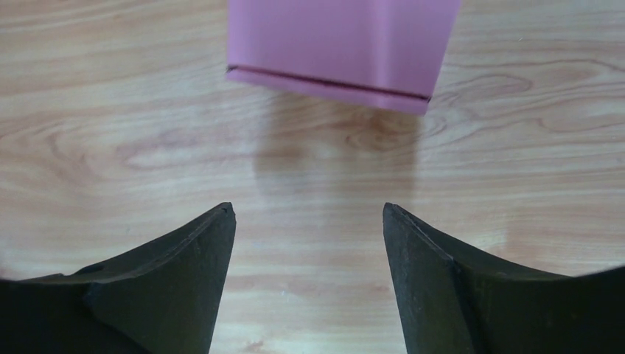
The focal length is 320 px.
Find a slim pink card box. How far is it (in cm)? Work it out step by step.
Pixel: (350, 51)
Edges: (228, 57), (443, 57)
Span in pixels = 443 - 228 = 215 px
Real span ≈ 8.0 cm
Distance from the camera = focal length × real span / span in pixels = 320 × 8.0 / 215 = 11.9 cm
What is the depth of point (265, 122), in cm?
15.8
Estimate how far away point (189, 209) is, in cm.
18.7
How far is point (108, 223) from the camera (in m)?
0.200
